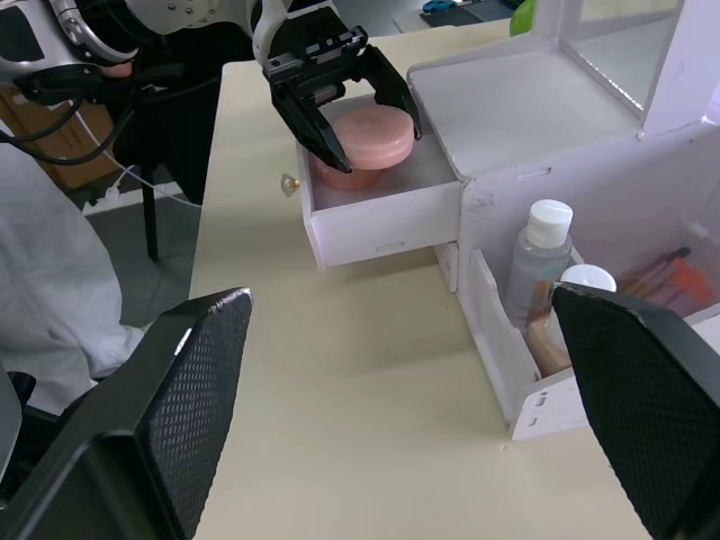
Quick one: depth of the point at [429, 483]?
0.259 m

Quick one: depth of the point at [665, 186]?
0.271 m

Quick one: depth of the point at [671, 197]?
0.279 m

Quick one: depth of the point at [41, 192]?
0.780 m

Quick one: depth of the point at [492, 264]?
0.298 m

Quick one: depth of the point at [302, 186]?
0.294 m

